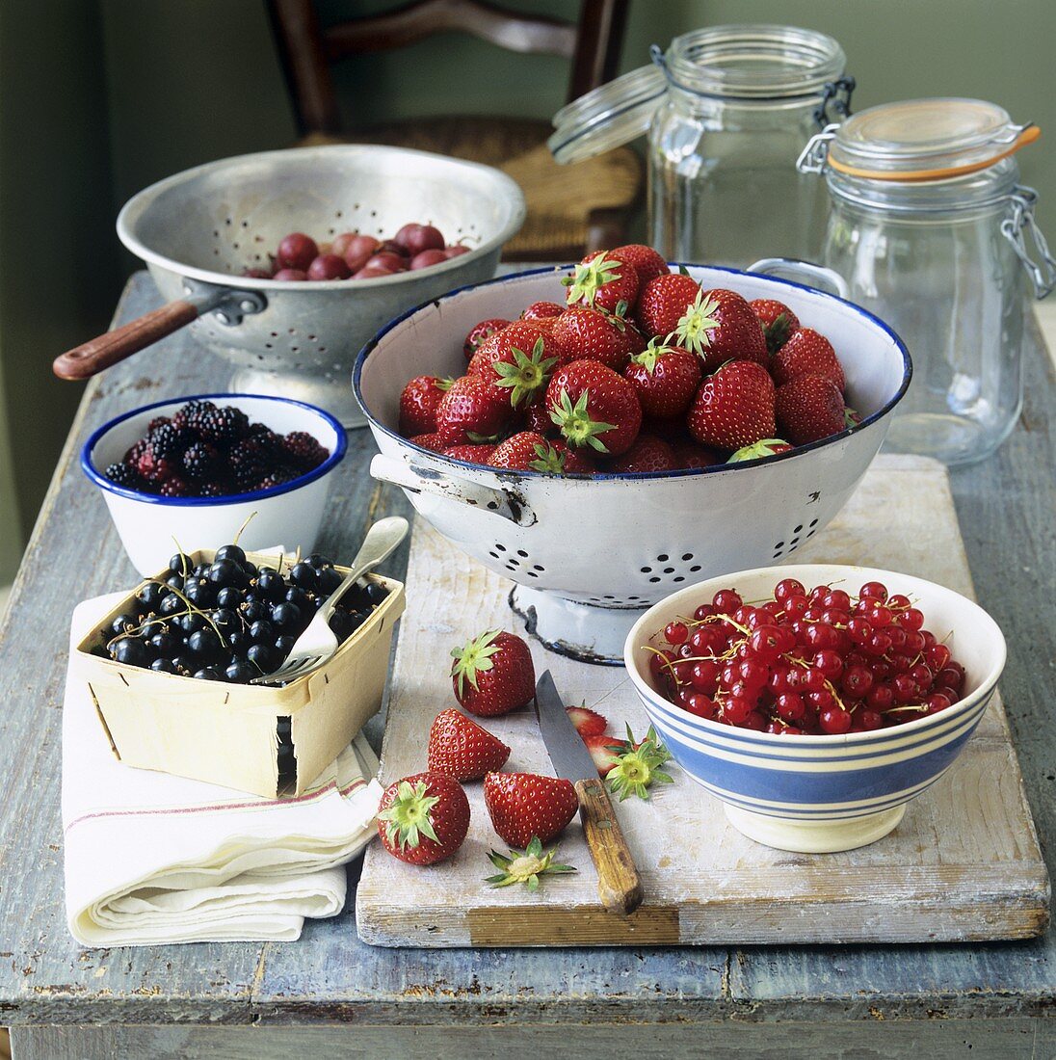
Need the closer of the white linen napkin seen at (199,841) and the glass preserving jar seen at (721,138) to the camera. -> The white linen napkin is closer to the camera.
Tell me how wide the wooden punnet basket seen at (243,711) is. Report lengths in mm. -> Just about 123 mm.
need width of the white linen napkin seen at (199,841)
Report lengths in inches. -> Close to 4.8 in.
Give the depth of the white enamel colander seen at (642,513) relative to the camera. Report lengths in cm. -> Maybe 90.1 cm.
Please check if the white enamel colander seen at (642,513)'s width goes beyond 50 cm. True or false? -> false
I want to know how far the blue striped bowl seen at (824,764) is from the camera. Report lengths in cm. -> Its depth is about 79.8 cm.
